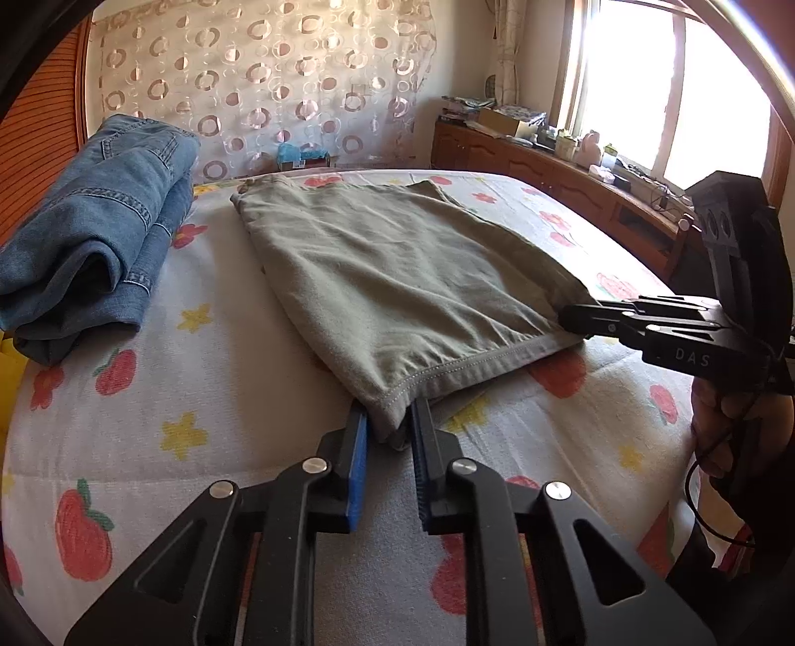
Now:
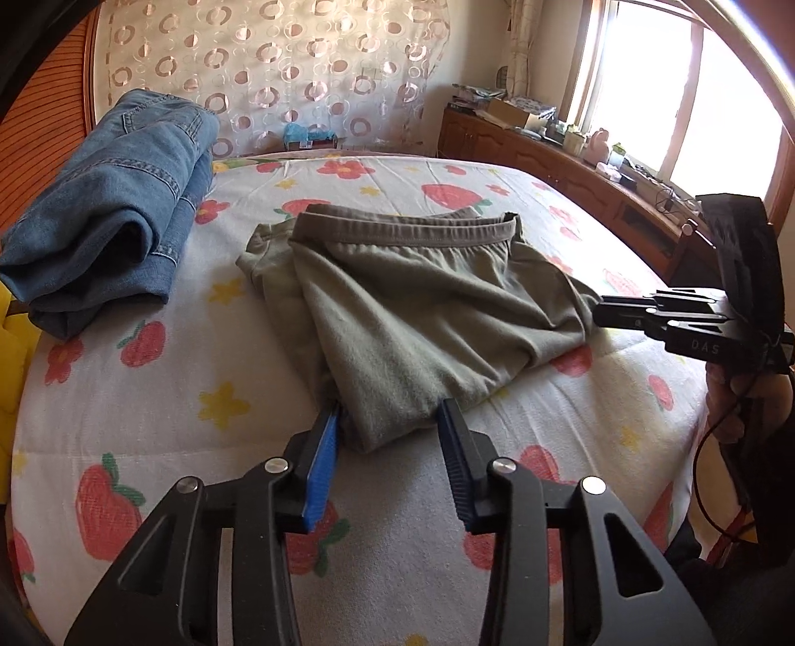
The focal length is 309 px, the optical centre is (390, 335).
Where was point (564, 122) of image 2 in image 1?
[555, 127]
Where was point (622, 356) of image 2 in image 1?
[620, 368]
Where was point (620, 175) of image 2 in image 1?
[613, 176]
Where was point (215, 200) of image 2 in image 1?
[194, 224]
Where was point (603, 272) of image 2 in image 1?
[598, 276]
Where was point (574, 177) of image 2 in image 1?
[567, 181]
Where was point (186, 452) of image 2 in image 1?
[148, 481]
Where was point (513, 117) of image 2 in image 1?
[503, 125]
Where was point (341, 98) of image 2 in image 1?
[332, 116]
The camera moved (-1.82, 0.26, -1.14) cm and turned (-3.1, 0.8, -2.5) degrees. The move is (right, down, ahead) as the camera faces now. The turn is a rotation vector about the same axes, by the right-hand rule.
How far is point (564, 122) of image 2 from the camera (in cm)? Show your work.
In image 1: (555, 127)
Lens distortion: too large to triangulate
Estimated depth ≈ 127.9 cm
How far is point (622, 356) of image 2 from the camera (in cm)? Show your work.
In image 1: (620, 368)
Lens distortion: too large to triangulate
Estimated depth ≈ 17.4 cm
